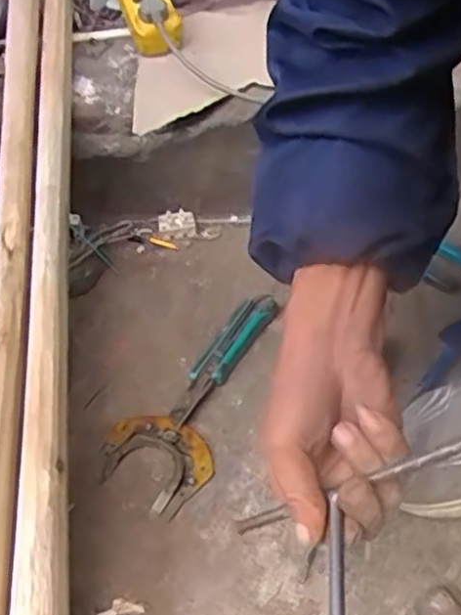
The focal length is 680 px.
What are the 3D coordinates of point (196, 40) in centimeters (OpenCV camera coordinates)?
(-4.2, -32.7, 85.6)

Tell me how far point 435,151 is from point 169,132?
0.408 metres

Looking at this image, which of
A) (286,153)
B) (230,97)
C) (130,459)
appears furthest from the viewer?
(230,97)

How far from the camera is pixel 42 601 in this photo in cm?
44.7

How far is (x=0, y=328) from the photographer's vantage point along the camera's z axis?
23.72 inches

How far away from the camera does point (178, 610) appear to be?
506 millimetres

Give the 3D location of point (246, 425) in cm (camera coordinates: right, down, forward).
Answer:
(1.5, 11.2, 63.6)

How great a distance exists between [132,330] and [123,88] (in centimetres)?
30.1

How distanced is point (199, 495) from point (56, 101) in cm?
45.3

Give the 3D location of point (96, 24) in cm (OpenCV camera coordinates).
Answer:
(-17.5, -36.7, 90.7)

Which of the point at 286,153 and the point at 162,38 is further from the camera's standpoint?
the point at 162,38

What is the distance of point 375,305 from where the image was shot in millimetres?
434

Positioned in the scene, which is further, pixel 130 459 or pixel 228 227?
pixel 228 227

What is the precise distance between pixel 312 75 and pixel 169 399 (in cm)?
34.4

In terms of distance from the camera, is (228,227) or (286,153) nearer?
(286,153)

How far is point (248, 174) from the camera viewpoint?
2.807 feet

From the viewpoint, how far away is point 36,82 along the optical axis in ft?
2.617

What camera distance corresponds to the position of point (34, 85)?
795 millimetres

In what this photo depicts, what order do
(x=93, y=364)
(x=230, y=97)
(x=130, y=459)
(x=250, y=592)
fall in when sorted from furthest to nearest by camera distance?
(x=230, y=97)
(x=93, y=364)
(x=130, y=459)
(x=250, y=592)

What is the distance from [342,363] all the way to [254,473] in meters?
0.211

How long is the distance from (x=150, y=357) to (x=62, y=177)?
20.4 cm

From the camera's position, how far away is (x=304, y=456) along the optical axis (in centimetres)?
39.8

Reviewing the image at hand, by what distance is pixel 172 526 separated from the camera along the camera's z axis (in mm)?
558
